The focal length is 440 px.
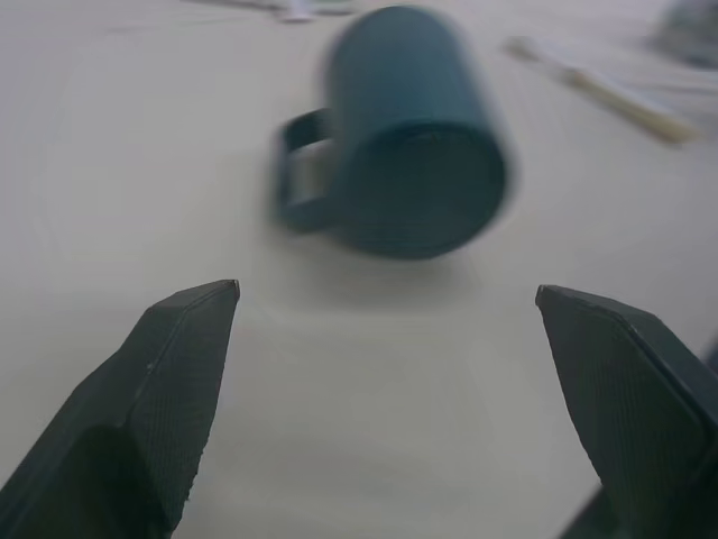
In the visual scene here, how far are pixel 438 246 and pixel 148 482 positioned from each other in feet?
0.45

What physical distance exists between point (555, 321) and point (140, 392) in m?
0.08

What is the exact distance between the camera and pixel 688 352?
0.212 feet

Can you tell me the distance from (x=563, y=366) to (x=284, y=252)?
116mm

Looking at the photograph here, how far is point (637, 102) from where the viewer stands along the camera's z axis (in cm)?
32.9

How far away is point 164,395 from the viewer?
0.07m

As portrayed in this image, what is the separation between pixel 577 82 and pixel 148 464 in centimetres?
38.5

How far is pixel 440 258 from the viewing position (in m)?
0.18

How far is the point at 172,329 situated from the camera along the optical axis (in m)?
0.07

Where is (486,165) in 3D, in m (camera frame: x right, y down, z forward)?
(0.046, -0.037, 0.157)

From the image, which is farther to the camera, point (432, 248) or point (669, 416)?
point (432, 248)

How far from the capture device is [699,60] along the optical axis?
0.41 m

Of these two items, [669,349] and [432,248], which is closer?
[669,349]

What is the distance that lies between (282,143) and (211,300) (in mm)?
146

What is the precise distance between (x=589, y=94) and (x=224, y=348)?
34.3cm

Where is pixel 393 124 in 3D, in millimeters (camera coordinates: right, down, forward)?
(12, -49, 147)

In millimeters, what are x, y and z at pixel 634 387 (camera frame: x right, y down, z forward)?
(42, 18, 66)

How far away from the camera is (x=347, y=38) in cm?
19.8

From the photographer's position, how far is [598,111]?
0.31 metres

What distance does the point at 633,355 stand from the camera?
67mm
